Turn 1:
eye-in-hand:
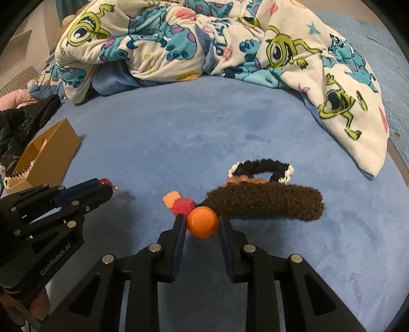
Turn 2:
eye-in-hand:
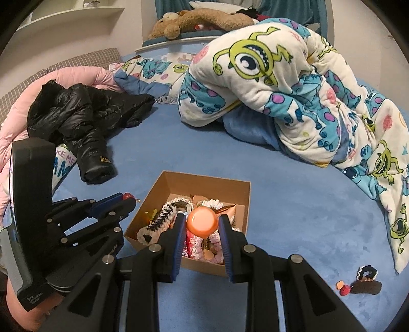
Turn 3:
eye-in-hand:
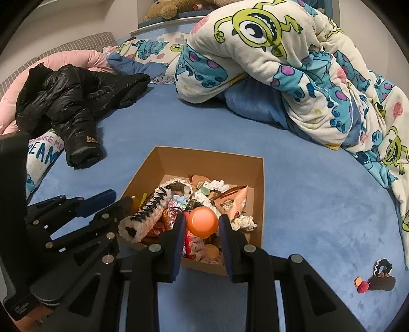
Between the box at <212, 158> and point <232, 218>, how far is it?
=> 116 mm
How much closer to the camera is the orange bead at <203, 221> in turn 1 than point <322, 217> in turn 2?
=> 184 mm
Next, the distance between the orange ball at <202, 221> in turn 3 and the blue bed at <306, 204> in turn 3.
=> 257 mm
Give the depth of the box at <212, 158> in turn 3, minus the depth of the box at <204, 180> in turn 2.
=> -66 mm
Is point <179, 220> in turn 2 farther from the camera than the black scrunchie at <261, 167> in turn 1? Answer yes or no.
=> no
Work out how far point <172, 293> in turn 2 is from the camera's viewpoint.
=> 221 mm
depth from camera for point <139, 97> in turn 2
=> 778 mm
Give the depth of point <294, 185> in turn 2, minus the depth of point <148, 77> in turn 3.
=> -314 mm
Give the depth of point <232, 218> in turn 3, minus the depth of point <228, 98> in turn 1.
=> -114 mm
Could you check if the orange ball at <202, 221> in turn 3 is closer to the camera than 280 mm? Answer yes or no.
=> yes
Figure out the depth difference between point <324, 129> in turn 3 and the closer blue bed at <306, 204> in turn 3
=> 84 mm
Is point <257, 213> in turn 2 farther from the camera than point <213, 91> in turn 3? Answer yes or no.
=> no
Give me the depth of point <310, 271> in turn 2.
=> 53 mm
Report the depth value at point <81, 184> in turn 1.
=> 128 mm
